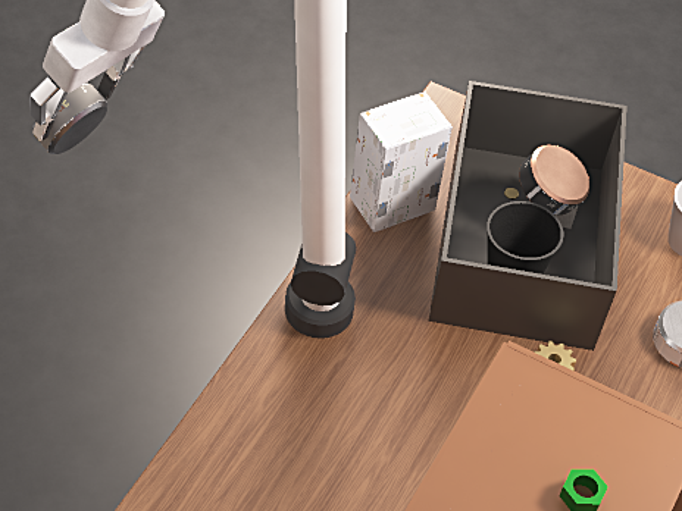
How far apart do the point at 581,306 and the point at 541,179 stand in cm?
17.1

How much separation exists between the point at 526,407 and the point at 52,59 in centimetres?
56.6

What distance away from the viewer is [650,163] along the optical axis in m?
2.916

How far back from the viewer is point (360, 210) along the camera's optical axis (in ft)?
5.897

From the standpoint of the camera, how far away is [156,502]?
1.520 metres

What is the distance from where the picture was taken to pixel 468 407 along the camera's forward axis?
120.9 cm

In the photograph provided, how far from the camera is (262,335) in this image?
1.670 meters

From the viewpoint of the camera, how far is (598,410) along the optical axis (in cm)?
121.8

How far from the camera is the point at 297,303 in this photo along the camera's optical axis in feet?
5.449

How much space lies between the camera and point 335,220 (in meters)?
1.535

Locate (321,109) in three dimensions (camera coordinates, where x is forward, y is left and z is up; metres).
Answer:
(1.394, 0.020, 0.146)

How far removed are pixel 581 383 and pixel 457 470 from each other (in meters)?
0.146

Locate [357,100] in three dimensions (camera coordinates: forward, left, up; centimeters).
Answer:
(297.0, -3.6, 33.0)

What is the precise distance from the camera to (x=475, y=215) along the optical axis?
1.810 metres

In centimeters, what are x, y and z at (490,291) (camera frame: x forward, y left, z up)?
(163.8, -17.4, -4.2)
